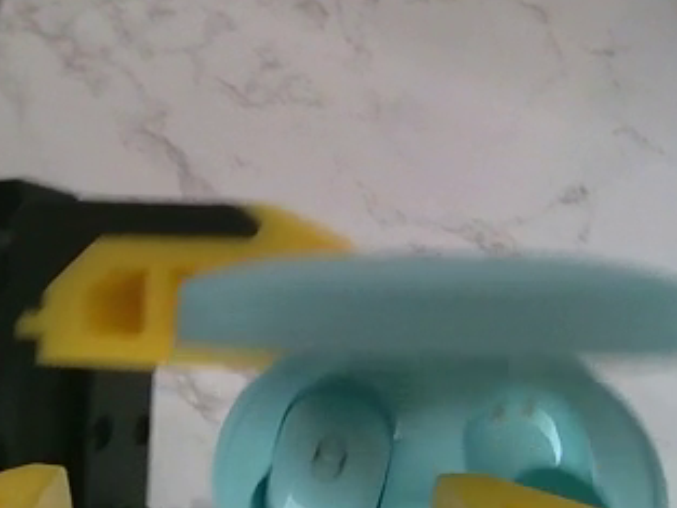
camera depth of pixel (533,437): 12 centimeters
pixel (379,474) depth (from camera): 11 centimeters
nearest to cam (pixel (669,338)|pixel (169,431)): Pixel (669,338)
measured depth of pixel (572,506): 8 centimeters
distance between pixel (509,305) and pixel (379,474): 4 centimeters
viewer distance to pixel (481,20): 45 centimeters
